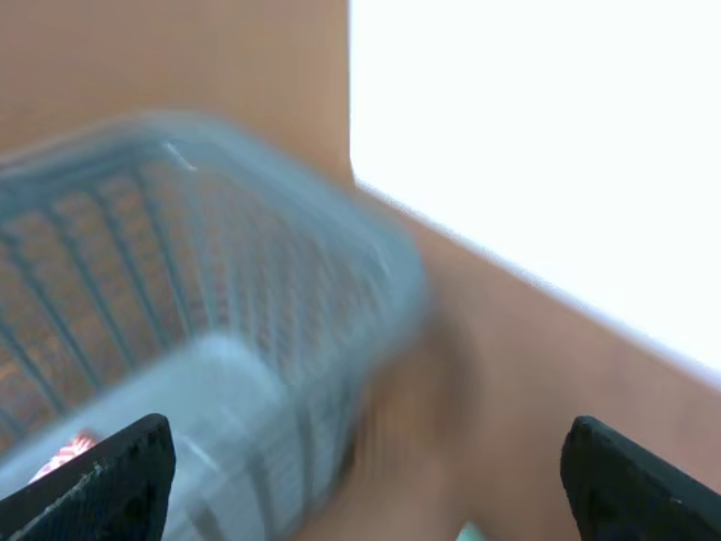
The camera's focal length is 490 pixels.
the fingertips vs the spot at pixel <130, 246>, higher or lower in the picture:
Lower.
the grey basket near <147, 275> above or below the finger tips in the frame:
Above.
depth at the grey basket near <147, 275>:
463 millimetres.
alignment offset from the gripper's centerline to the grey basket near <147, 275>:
205 millimetres left, 136 millimetres down.
